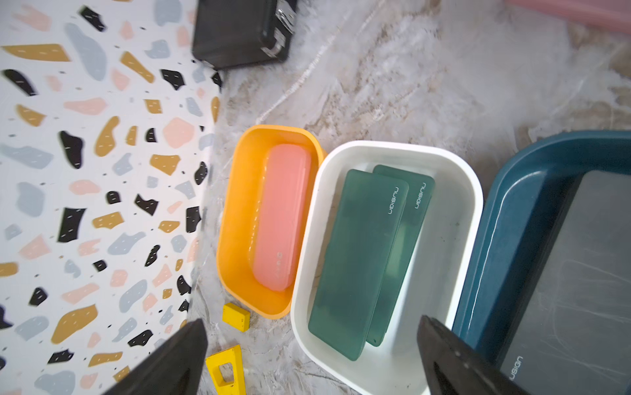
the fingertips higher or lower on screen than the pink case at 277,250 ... lower
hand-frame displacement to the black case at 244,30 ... 10.7 cm to the left, 16.0 cm up, 36.8 cm forward
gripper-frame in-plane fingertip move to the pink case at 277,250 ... 5.5 cm to the left, 13.1 cm down
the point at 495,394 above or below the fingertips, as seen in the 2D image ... below
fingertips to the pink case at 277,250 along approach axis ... 22.2 cm
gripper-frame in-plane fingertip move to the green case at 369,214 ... 6.3 cm to the right, 3.2 cm down
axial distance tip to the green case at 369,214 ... 15.2 cm
